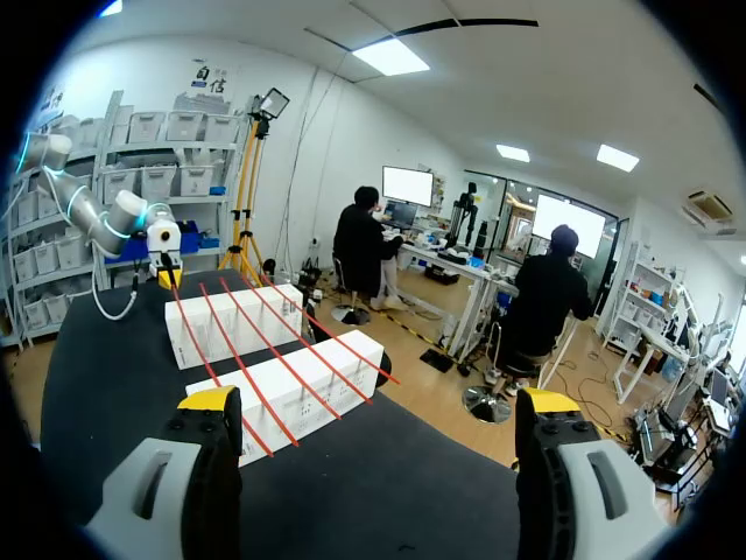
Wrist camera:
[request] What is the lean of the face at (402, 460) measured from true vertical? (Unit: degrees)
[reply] 90°.
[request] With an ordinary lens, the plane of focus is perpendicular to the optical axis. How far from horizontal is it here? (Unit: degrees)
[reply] 71°.
